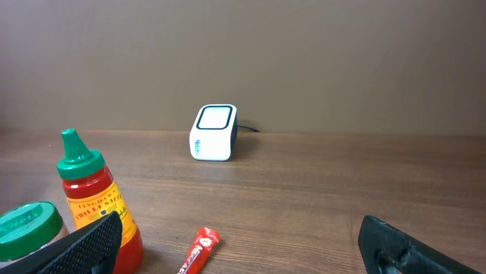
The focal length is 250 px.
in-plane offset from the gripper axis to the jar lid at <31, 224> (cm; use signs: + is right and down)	-22.6, 12.4
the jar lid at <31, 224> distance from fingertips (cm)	28.6
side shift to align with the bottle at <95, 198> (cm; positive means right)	-14.5
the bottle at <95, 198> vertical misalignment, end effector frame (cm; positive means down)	8.5
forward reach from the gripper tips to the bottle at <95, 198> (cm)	12.2
